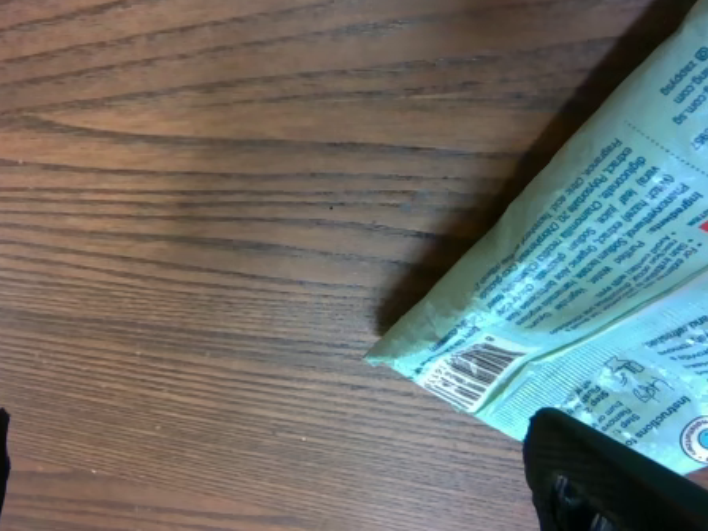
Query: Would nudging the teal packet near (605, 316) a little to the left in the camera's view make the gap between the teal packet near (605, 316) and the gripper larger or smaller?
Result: smaller
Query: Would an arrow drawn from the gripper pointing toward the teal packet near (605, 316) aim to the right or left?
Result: right
